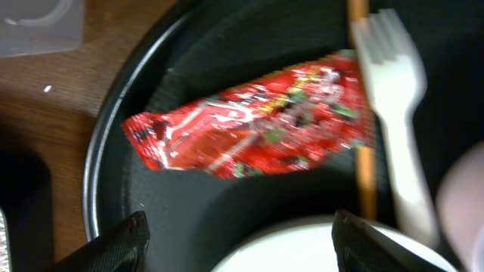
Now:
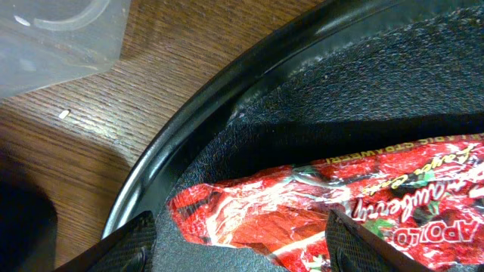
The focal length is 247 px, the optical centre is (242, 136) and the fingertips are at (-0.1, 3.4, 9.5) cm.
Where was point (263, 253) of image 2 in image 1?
[203, 169]
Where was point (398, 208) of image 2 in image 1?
[285, 119]
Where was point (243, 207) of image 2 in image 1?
[182, 135]
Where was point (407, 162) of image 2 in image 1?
[281, 83]
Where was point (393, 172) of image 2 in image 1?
[274, 92]
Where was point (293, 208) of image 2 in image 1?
[216, 132]
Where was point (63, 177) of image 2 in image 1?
[52, 140]
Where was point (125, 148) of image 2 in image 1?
[96, 109]
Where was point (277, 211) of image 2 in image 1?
[207, 135]
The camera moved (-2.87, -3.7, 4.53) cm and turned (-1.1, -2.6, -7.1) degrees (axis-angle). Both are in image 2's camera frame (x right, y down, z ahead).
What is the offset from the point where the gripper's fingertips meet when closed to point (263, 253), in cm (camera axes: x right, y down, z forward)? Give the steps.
Match in image 1: (203, 169)
Lens distortion: small
With the camera's turn undone = (203, 169) rotated by (1.1, 2.6, 7.1) degrees = (211, 160)
Shift in y = 160 - 253 = -93 px
Pixels from centre = 160 - 136 = 24 px
Depth = (focal length * move down - pixels from centre * move ahead) / shift = (247 * (-3.7) - 24 * 4.53) / (-93) = (-913.9 - 108.72) / (-93) = -1022.62 / (-93) = 11.0 cm
Right of the camera = (x - centre x) * depth / focal length = (263 - 242) * 11.0 / 247 = 0.9 cm
Down from the camera = (y - centre y) * depth / focal length = (253 - 136) * 11.0 / 247 = 5.2 cm
From the fingertips = (right, down, depth) - fingertips = (0.9, 5.2, 11.0) - (-0.1, 3.4, 9.5) = (1.0, 1.8, 1.5) cm
Between the fingers? no
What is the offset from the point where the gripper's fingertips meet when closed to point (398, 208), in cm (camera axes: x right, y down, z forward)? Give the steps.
Match in image 1: (285, 119)
Lens distortion: small
With the camera's turn undone = (285, 119) rotated by (1.1, 2.6, 7.1) degrees = (299, 120)
Shift in x = 299 - 398 = -99 px
Pixels from centre = 299 - 242 = 57 px
Depth = (focal length * move right - pixels from centre * move ahead) / shift = (247 * (-2.87) - 57 * 4.53) / (-99) = (-708.89 - 258.21) / (-99) = -967.1 / (-99) = 9.8 cm
Right of the camera = (x - centre x) * depth / focal length = (398 - 242) * 9.8 / 247 = 6.2 cm
Down from the camera = (y - centre y) * depth / focal length = (208 - 136) * 9.8 / 247 = 2.9 cm
From the fingertips = (right, down, depth) - fingertips = (6.2, 2.9, 9.8) - (-0.1, 3.4, 9.5) = (6.3, -0.5, 0.3) cm
Between the fingers? no
